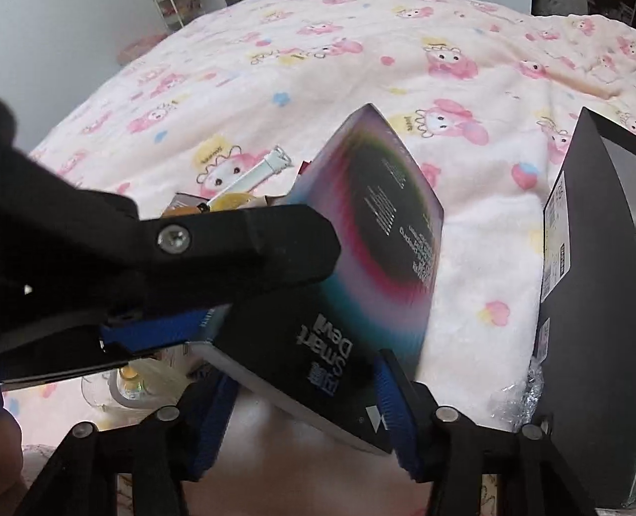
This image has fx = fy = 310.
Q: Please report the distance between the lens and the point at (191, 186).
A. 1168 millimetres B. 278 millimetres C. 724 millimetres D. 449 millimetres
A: B
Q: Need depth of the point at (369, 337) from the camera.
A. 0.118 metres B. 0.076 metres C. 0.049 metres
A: A
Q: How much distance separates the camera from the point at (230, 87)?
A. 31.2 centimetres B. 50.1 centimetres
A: A
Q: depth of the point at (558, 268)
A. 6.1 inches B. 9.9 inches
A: A
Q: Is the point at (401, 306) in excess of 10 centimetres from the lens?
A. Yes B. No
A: A
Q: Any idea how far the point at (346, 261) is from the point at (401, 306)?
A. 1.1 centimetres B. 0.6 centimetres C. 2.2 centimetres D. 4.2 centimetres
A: D
